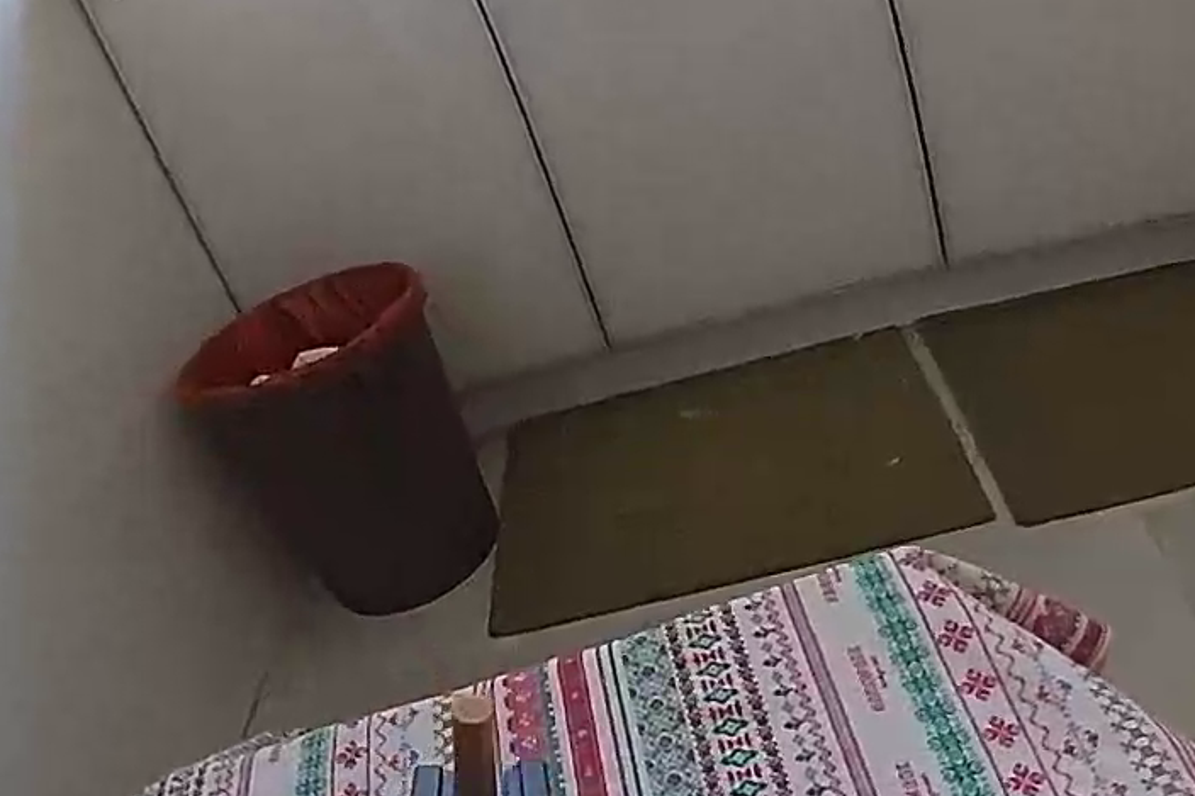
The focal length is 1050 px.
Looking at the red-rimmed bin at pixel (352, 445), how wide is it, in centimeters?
22.8 cm.
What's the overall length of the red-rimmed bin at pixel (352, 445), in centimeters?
37.2 cm.
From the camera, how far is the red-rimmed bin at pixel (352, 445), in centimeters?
98.7 cm.
